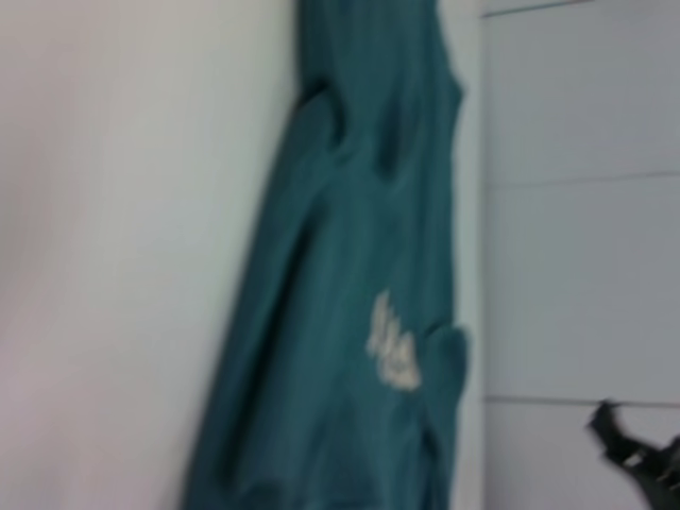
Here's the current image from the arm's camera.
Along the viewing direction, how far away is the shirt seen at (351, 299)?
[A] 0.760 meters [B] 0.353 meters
[B]

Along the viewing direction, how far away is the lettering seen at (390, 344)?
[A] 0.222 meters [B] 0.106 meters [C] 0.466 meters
[C]

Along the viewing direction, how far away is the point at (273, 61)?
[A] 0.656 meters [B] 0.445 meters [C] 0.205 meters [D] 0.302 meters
[D]

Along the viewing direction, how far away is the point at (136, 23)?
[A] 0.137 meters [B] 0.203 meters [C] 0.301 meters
[B]

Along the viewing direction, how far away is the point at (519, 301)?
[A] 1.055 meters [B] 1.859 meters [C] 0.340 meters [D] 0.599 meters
[A]

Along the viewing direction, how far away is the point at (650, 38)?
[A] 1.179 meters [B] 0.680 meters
[A]

